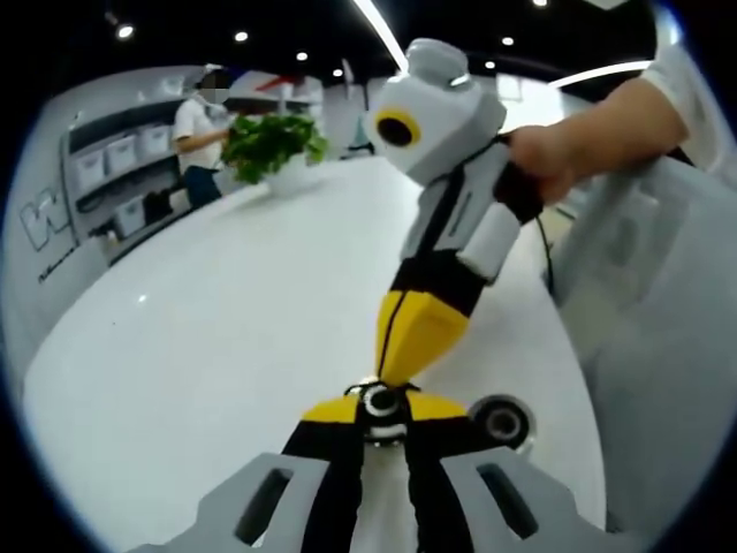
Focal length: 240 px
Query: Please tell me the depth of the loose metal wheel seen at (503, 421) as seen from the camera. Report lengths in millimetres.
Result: 100 millimetres
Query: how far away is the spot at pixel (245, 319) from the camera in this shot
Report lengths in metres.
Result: 0.218 metres
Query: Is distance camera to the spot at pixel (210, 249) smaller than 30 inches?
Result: yes
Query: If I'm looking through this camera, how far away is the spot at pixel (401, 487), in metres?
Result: 0.093 metres
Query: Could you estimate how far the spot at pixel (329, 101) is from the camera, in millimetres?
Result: 3924 millimetres
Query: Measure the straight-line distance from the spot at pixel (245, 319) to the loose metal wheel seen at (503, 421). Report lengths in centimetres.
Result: 23.3 centimetres
